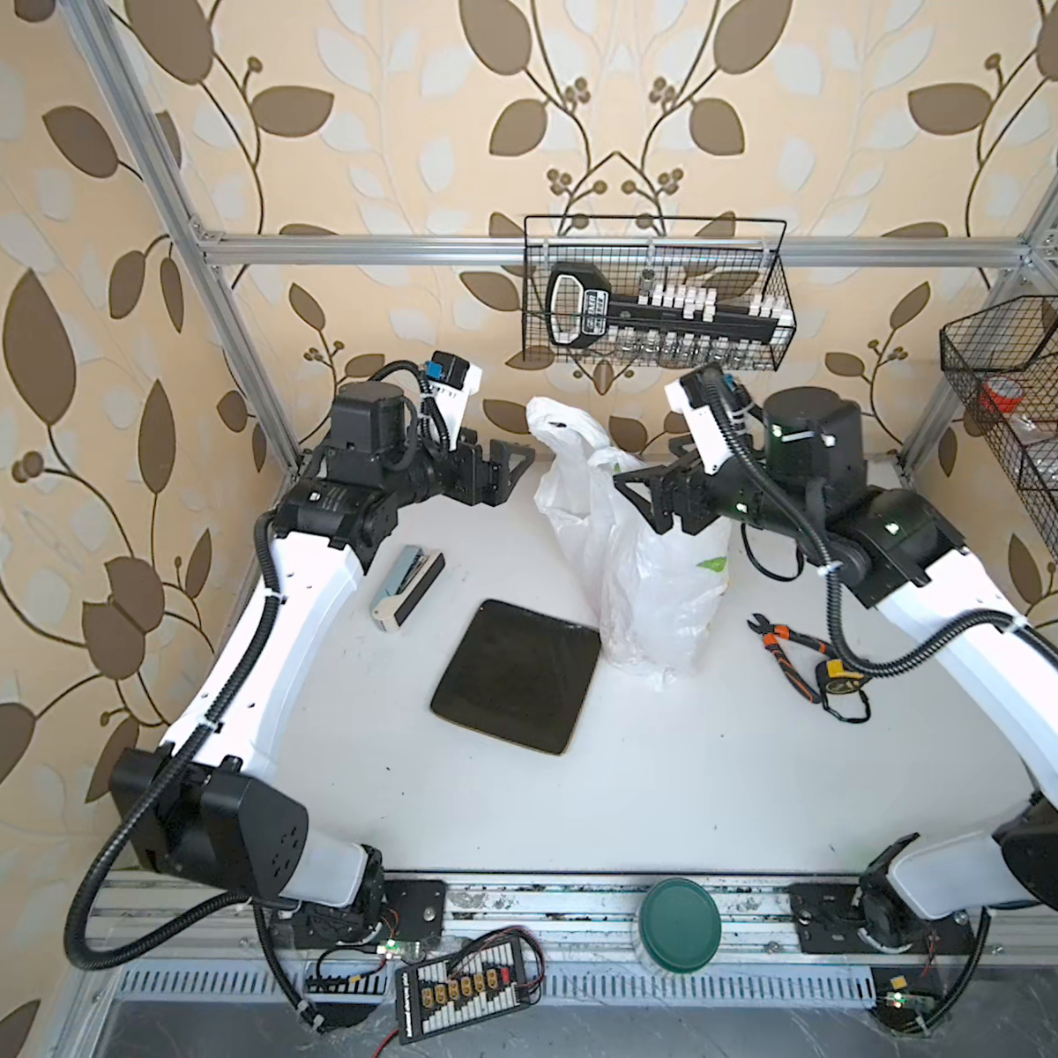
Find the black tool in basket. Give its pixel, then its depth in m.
(580, 310), 0.863 m
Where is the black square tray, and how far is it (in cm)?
(525, 675), 93.2 cm
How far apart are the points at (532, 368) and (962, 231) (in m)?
0.669
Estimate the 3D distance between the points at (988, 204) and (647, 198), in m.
0.472
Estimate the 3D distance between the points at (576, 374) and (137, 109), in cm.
68.4
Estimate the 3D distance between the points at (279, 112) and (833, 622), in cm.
88.3
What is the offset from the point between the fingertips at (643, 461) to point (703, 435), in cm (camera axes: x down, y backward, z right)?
-1.8, 6.5, 4.8
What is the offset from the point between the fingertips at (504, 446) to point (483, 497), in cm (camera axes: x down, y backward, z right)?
6.2, 6.9, -1.6
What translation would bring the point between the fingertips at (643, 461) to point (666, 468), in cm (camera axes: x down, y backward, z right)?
1.6, 9.9, 0.9
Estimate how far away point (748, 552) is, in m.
0.622
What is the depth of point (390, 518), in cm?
56.7
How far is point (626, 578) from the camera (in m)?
0.814
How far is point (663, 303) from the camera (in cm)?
84.0
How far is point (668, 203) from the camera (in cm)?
89.8
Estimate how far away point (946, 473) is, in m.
1.175
